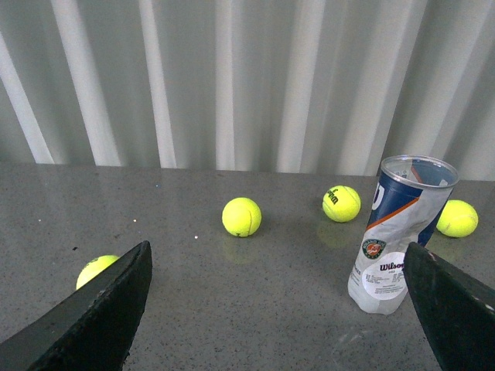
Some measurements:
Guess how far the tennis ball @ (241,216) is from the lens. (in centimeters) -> Maybe 50.6 cm.
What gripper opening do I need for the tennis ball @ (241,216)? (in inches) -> It's about 2.6 in across.
